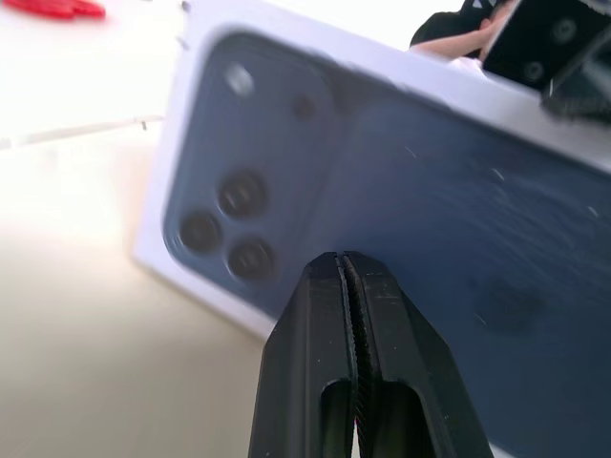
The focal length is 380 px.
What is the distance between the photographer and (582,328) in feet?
0.28

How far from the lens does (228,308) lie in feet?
0.41

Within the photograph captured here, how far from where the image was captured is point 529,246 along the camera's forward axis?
0.279 feet

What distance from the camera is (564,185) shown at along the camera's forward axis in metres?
0.08

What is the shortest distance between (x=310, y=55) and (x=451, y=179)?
0.04 m

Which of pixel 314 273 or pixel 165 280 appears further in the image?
pixel 165 280

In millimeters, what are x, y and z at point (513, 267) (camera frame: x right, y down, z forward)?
(48, 9, 87)

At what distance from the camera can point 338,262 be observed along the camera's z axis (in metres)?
0.08

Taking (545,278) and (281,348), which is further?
(545,278)

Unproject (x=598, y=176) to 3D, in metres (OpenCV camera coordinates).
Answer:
(0.060, -0.011, 0.077)

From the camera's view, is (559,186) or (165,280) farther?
(165,280)

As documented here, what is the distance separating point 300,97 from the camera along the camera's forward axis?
0.10m

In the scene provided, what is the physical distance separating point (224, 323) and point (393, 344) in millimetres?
77

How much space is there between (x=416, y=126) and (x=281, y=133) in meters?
0.03

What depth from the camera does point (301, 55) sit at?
0.303 feet

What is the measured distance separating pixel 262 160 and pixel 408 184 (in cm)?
3.9

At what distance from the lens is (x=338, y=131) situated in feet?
0.31

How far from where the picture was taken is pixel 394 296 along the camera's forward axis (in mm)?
70

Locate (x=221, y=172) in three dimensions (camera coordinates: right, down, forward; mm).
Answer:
(-24, -17, 107)

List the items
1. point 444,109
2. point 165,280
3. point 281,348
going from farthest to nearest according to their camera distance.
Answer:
1. point 165,280
2. point 444,109
3. point 281,348

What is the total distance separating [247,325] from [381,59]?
88mm

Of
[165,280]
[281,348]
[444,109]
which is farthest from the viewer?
[165,280]
